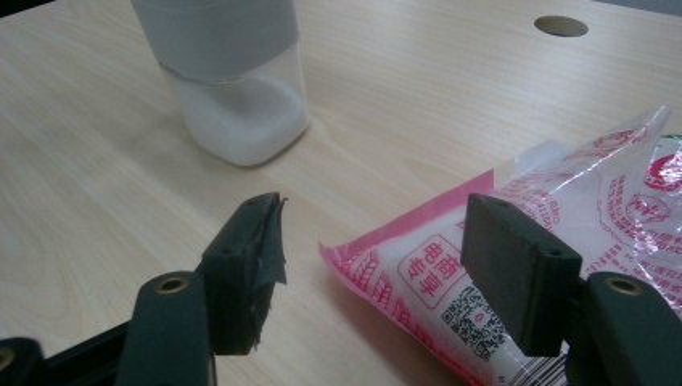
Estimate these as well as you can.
At what distance from the camera does the pink bag at 428,271 appear? Tell me briefly.
=> Close to 13.6 cm.
State how much farther from the camera pixel 89,92 is than pixel 254,31. Tell me briefly.
=> Looks like 13.4 cm.
Relative to the camera, is pixel 520,195 nearer than pixel 404,161? Yes or no?
=> Yes
